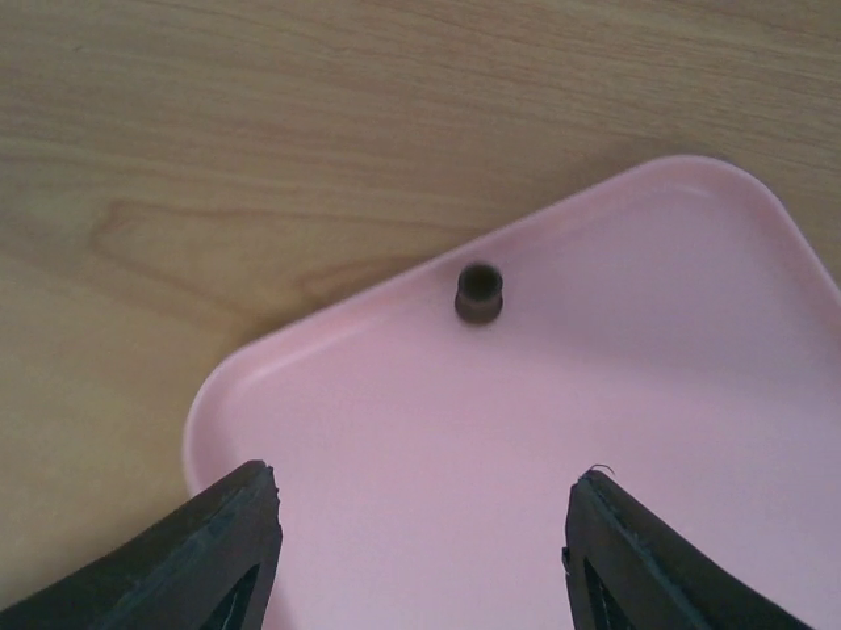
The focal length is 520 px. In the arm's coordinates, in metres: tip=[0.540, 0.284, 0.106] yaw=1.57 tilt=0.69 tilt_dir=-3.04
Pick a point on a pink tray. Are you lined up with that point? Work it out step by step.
Pink tray: pixel (661, 347)
Going straight down, the gripper lands at: (448, 469)
Error right in the picture: about 0.074 m
Error up in the picture: about 0.041 m
Picture right, in the arm's axes = (cos(yaw), sin(yaw)) = (cos(1.57), sin(1.57)) = (0.001, 1.000)
Picture up, in the arm's axes = (-sin(yaw), cos(yaw)) = (-1.000, 0.001)
Move = error right * picture right + error up * picture up = 0.074 * (0.001, 1.000) + 0.041 * (-1.000, 0.001) = (-0.041, 0.074) m
Goal = tip + move = (0.540, 0.284) + (-0.041, 0.074) = (0.499, 0.358) m
Length of the move = sqrt((-0.041)^2 + 0.074^2) = 0.085 m
Lined up (within 0.02 m)? 0.085 >= 0.02, so no
